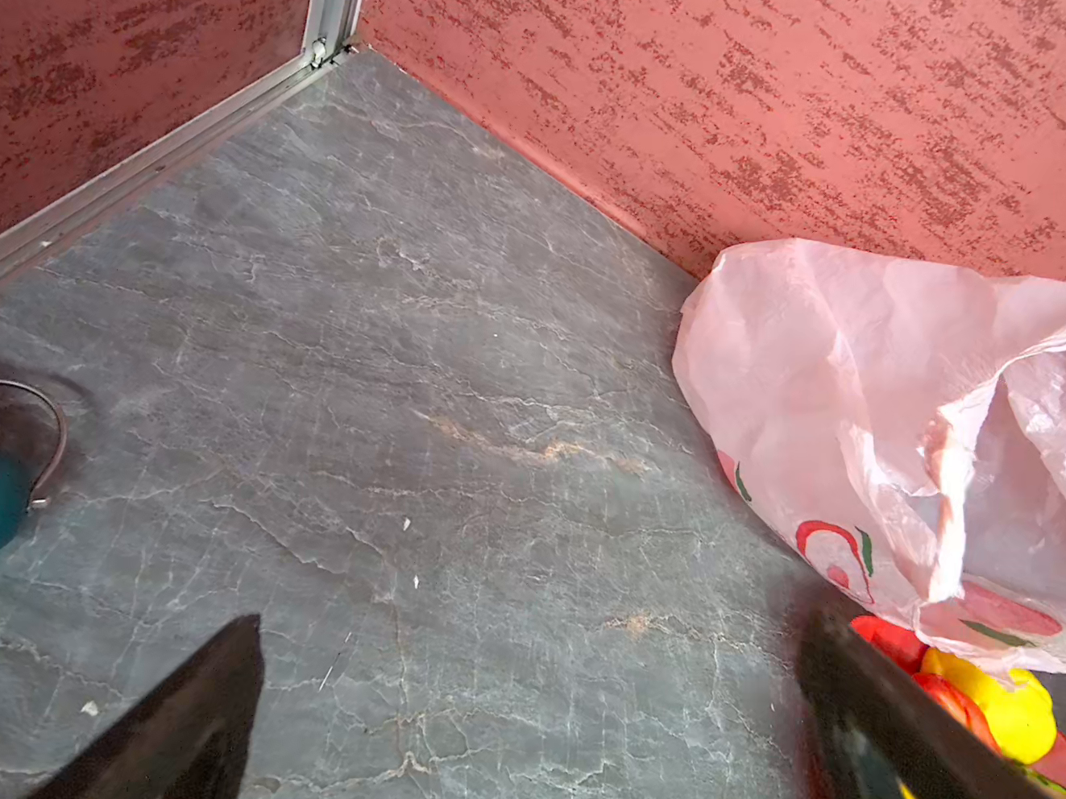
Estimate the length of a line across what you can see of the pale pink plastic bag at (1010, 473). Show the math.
Actual size ≈ 21.8 cm
Edges: (964, 656), (1060, 283)
Size in pixels = √((1060 − 964)² + (656 − 283)²) = 385 px
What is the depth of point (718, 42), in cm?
46.1
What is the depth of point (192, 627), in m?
0.239
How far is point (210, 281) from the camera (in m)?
0.327
